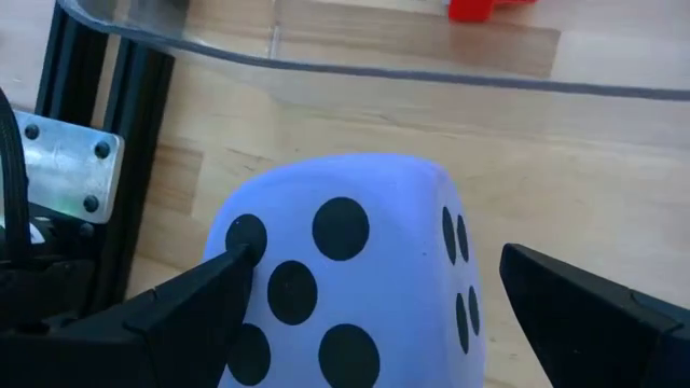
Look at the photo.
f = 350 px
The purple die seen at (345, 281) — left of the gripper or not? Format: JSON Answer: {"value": true}
